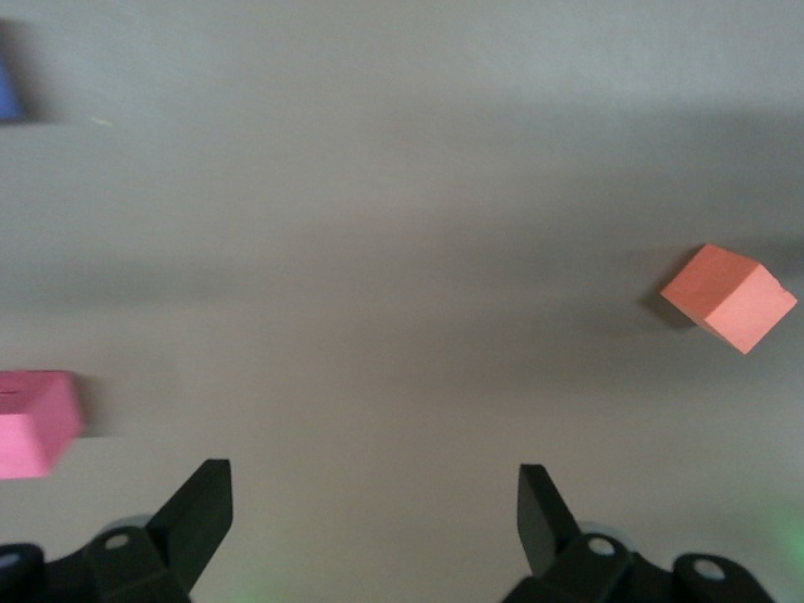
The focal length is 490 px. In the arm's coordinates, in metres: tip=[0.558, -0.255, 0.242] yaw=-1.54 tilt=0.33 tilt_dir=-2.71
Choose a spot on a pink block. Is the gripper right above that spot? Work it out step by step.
Pink block: pixel (37, 422)
Where the gripper would land: (351, 268)
Error right in the picture ≈ -0.243 m
Error up in the picture ≈ -0.092 m
Picture right, in the arm's axes = (cos(yaw), sin(yaw)) = (cos(-1.54), sin(-1.54)) = (0.031, -1.000)
Picture up, in the arm's axes = (-sin(yaw), cos(yaw)) = (1.000, 0.031)
Move = error right · picture right + error up · picture up = -0.243 · (0.031, -1.000) + (-0.092) · (1.000, 0.031) = (-0.100, 0.240) m
Goal = tip + move = (0.558, -0.255) + (-0.100, 0.240) = (0.458, -0.015) m
Distance to move = √((-0.100)² + 0.240²) = 0.260 m
Lined up (within 0.02 m)? 0.260 ≥ 0.02, so no
